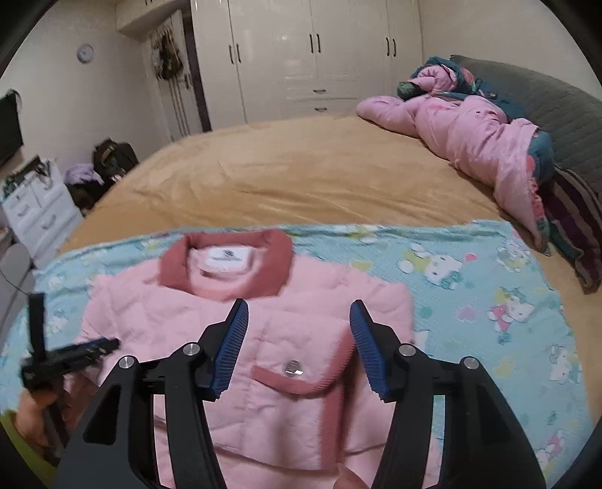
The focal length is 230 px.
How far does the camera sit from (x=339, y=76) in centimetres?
182.8

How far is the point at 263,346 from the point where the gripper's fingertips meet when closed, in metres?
0.10

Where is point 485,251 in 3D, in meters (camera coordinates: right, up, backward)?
(0.373, -0.007, -0.352)

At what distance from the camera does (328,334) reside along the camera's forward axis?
19.8 centimetres

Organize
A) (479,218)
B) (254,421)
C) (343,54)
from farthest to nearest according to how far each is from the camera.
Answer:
(343,54) > (479,218) > (254,421)

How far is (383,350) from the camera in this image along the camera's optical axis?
7.6 centimetres

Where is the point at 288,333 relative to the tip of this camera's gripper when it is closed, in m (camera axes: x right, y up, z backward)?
(-0.012, -0.047, -0.082)

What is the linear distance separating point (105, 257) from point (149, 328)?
1.277 ft

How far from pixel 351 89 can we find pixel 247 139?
5.260 feet

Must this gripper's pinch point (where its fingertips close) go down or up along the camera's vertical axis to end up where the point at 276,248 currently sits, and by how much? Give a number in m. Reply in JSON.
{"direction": "up", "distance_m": 0.035}

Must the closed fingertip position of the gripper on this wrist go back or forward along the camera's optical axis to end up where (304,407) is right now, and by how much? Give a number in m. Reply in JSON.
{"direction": "forward", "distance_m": 0.028}

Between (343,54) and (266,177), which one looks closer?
(266,177)

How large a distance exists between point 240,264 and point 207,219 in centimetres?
20.1

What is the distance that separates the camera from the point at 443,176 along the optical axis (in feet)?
1.99

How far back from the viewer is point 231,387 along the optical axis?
17.6 centimetres

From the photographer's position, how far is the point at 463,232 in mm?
390

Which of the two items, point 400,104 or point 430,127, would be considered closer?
point 430,127

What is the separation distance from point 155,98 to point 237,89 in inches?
55.37

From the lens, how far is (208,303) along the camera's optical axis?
251 millimetres

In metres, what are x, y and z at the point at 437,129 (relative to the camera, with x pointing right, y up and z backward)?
(0.526, 0.448, -0.676)

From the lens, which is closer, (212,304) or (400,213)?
(212,304)

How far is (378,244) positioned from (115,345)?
44.9 cm

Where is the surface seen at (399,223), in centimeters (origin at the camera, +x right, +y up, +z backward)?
(20.4, 5.0, -43.8)

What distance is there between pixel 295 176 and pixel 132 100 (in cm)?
280.4

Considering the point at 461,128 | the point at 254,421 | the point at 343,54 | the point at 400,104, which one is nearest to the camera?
the point at 254,421

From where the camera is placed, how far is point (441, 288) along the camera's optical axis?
31.1cm

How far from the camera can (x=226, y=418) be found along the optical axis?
0.507 ft
